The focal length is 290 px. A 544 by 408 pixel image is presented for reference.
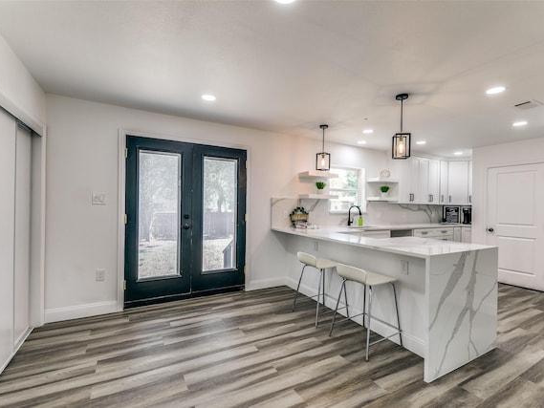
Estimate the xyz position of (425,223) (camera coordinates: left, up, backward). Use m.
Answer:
(-3.42, -0.43, -6.27)

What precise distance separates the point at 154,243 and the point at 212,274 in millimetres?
892

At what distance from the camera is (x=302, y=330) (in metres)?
2.98

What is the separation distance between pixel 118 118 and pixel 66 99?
1.66ft

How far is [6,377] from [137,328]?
101 cm

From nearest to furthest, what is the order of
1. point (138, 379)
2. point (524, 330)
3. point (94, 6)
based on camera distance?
point (94, 6), point (138, 379), point (524, 330)

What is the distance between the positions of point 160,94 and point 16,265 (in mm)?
2056

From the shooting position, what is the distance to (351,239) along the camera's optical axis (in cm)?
302

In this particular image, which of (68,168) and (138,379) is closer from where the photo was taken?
(138,379)

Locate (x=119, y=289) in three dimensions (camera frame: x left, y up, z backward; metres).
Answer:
(1.80, -1.01, -3.53)

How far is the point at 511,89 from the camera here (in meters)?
2.66

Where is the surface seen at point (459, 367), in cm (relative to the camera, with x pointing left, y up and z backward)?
(-153, -133, -229)

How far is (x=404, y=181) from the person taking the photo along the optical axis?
564cm

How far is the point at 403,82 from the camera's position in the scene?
102 inches

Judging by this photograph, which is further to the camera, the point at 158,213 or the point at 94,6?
the point at 158,213

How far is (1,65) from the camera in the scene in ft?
6.96

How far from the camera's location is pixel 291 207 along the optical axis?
4658mm

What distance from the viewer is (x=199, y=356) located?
2.51 meters

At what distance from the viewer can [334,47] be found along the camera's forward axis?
2.08m

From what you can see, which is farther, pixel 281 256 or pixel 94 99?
pixel 281 256

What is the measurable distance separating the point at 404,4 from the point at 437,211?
594 cm

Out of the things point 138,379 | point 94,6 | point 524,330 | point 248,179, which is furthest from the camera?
point 248,179

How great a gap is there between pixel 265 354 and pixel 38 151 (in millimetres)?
3020
